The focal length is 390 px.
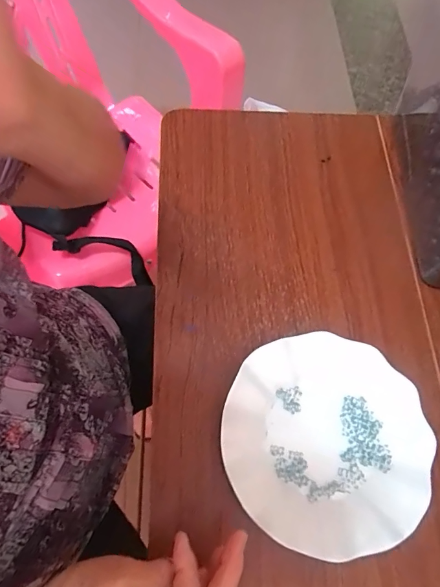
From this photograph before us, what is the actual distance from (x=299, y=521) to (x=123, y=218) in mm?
585

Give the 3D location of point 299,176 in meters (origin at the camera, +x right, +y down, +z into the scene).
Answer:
(0.096, -0.141, 0.473)

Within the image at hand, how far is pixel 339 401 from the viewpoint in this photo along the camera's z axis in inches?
14.33

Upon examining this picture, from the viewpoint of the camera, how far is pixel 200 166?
18.57 inches

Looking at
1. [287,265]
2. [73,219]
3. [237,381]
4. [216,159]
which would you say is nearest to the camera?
[237,381]

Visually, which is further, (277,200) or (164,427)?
(277,200)

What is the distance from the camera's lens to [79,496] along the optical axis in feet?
1.116

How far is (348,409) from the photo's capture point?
1.184 feet

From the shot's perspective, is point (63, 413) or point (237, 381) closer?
point (63, 413)

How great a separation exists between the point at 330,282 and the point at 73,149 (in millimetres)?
307

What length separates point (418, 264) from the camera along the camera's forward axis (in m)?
0.435

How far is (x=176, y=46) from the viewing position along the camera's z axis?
670 mm

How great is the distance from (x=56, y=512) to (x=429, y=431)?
1.091 ft

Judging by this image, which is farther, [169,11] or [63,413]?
[169,11]

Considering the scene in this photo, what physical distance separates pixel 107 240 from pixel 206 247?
27.8 cm

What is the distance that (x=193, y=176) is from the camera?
46.5cm

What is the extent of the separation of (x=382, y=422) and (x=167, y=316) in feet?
0.759

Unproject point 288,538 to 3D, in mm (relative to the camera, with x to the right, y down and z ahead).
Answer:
(55, 198, 302)

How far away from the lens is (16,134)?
6.16 inches

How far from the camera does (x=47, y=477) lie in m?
0.296

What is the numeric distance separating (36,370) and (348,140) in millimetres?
454

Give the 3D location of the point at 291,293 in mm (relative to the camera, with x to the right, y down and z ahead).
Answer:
(77, 0, 418)

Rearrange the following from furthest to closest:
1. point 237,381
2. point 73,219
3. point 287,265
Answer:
point 73,219
point 287,265
point 237,381
